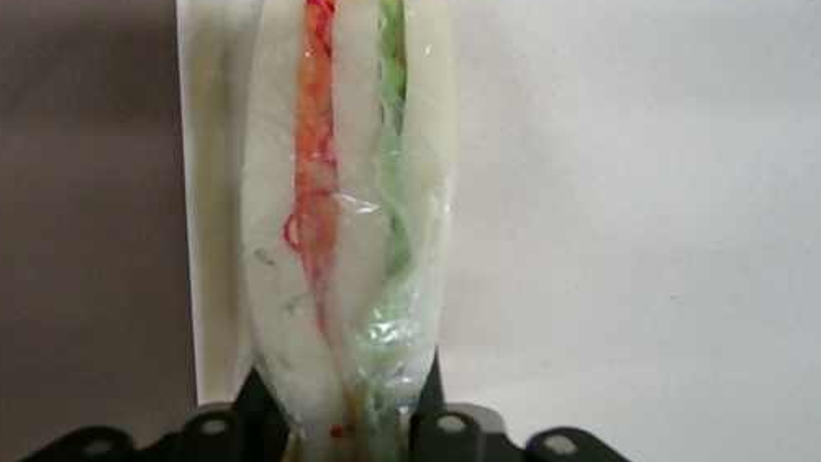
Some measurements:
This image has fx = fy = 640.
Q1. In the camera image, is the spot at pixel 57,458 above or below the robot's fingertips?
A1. below

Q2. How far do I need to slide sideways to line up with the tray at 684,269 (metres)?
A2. 0.113 m right

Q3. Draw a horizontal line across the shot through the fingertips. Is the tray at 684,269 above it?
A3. yes

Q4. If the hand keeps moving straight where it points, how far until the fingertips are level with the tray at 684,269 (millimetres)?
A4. 62 mm

